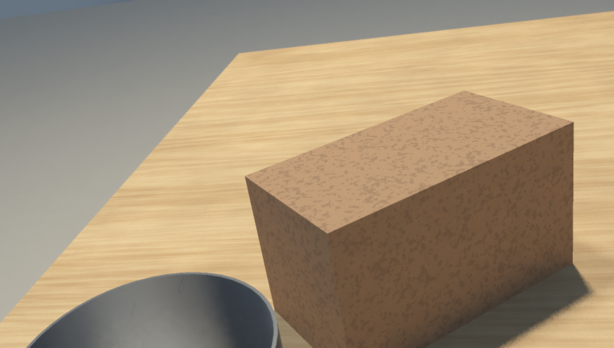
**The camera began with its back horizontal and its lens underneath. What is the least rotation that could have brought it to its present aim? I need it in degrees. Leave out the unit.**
65

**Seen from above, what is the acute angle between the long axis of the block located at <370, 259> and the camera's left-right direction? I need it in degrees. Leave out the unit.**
31

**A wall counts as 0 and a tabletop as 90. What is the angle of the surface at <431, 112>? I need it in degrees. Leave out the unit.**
90

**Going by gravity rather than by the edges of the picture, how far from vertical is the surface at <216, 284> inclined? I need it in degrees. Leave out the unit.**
0

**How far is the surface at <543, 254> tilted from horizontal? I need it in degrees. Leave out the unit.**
90

